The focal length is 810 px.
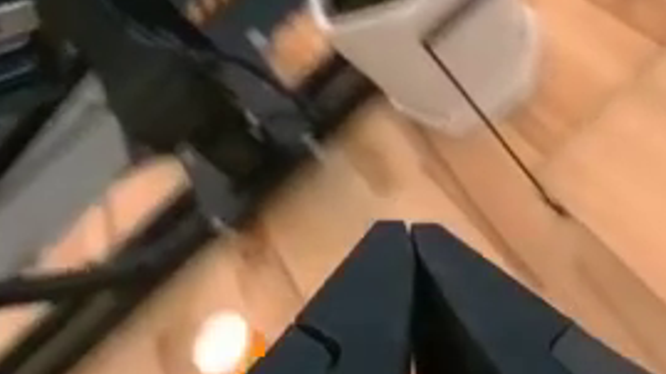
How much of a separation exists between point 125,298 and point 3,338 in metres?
0.178

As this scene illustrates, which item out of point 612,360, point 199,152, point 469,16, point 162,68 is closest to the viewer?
point 612,360

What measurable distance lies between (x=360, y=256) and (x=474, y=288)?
0.58 inches

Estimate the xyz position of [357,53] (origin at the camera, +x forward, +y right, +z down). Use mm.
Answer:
(571, 18, -96)

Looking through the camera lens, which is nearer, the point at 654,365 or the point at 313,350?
the point at 313,350

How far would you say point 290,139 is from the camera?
0.703 m

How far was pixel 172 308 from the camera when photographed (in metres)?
0.720

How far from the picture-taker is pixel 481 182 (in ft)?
1.930

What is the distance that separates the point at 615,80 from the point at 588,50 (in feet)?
0.127

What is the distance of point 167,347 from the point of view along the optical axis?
694 mm

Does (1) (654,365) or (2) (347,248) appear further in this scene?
(2) (347,248)

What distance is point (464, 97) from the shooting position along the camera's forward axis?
0.585 m

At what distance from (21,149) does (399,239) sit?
39.41 inches

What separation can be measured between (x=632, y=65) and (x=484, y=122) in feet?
0.374

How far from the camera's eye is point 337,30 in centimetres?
54.9

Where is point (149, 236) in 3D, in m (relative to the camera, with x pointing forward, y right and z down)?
(0.763, -0.171, 0.045)

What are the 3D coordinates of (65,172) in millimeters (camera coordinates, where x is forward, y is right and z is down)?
(2591, -854, -50)

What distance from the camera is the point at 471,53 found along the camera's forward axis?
1.846 ft

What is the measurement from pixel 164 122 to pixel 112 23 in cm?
8.6

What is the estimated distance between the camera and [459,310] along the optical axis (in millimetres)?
80

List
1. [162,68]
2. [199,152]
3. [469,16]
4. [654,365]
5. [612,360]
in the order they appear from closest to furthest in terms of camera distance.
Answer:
1. [612,360]
2. [654,365]
3. [469,16]
4. [162,68]
5. [199,152]

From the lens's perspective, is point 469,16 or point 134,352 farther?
point 134,352

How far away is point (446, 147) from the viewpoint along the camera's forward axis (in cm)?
62.6
